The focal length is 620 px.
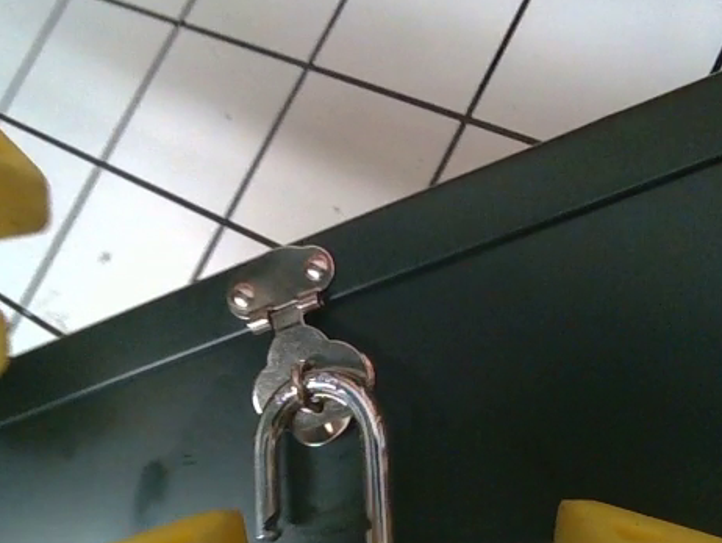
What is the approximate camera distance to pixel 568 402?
102mm

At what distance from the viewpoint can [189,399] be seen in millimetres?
125

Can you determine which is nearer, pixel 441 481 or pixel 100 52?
pixel 441 481

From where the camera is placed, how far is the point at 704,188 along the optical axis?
0.11 m

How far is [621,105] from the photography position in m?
0.29

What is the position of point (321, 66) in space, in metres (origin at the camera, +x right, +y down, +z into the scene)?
(-0.022, -0.114, 0.354)

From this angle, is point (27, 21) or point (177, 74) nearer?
point (177, 74)

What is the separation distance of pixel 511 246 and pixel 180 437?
2.98 inches

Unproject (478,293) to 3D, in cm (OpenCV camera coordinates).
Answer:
(2.1, 0.4, 11.1)

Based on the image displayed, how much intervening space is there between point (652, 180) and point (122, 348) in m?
0.11

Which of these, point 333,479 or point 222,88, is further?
point 222,88

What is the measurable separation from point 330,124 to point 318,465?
25.6cm

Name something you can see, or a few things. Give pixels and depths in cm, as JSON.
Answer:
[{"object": "silver hasp", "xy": [283, 285], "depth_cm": 12.0}, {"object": "padlock", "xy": [385, 468], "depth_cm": 10.1}]

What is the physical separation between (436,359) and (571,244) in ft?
0.10

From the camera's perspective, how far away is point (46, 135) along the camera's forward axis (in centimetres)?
40.7

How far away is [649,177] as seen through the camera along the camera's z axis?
108 mm

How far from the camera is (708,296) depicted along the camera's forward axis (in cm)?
10.1

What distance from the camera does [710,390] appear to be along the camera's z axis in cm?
9.5
